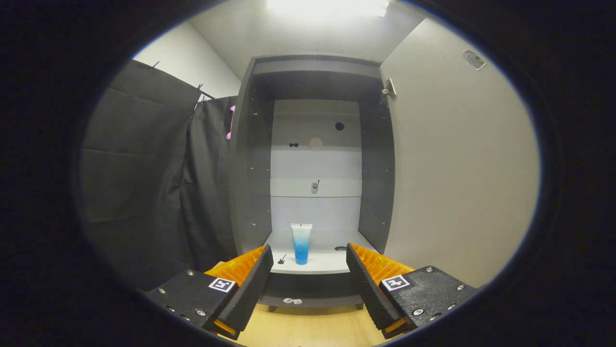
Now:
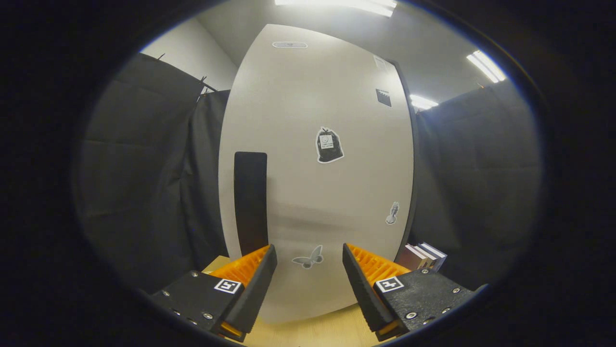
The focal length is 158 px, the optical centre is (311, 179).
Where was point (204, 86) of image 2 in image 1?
[201, 93]
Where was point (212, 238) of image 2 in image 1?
[212, 244]
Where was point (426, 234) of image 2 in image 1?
hidden
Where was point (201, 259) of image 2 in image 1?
[202, 264]
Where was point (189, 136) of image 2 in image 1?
[187, 144]
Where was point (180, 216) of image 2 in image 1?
[181, 223]
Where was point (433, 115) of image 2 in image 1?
hidden
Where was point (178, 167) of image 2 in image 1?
[177, 176]
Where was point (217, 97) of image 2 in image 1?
[214, 105]
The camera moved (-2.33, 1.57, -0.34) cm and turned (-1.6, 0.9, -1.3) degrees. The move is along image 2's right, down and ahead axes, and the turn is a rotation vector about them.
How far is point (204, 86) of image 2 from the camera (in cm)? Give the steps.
Same point in image 1: (201, 93)
Lens distortion: too large to triangulate
Depth: about 82.4 cm
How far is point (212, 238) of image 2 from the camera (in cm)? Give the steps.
Same point in image 1: (212, 244)
Lens distortion: too large to triangulate
Depth: about 72.9 cm
